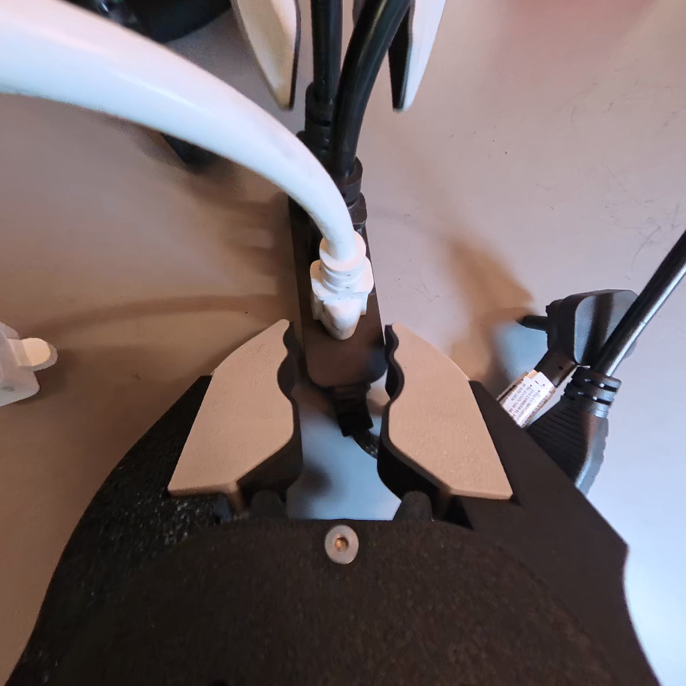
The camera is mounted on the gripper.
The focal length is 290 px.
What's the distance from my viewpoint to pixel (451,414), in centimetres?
8.0
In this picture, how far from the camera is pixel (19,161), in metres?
0.163
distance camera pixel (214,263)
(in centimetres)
16.3
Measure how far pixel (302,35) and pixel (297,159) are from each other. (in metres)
0.232
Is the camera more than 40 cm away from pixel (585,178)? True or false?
false
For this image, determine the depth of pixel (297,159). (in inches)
2.2
